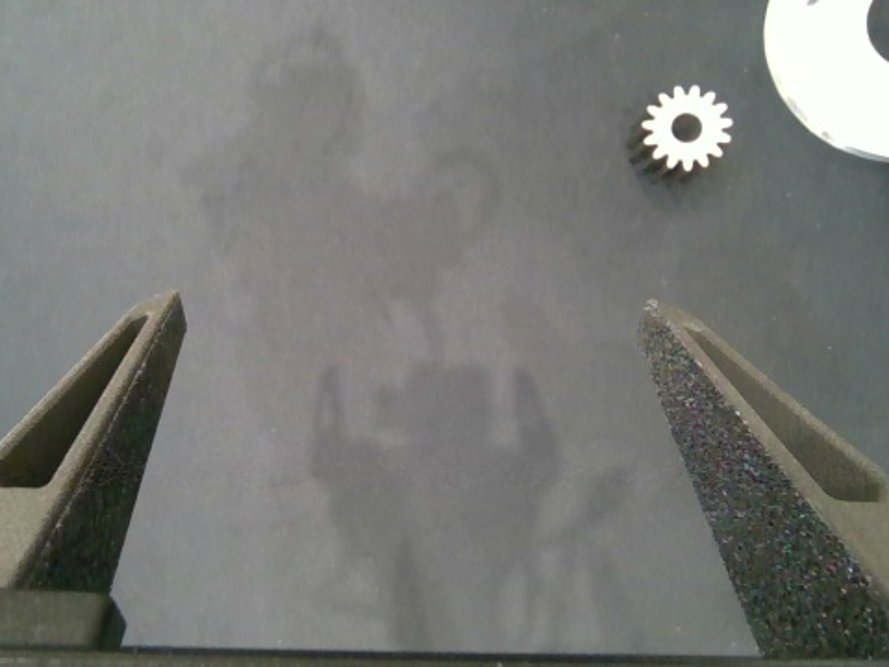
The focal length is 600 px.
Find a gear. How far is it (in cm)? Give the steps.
Position in the image: (680, 139)
Endpoints: (664, 175), (703, 93)
Span in the image = sqrt((703 - 664)**2 + (175 - 93)**2) = 91 px
Actual span ~ 4.3 cm
Distance = focal length * actual span / span in the image = 600 * 4.3 / 91 = 28.4 cm
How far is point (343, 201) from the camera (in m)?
0.334
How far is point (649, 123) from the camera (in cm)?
29.4
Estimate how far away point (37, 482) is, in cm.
8.4
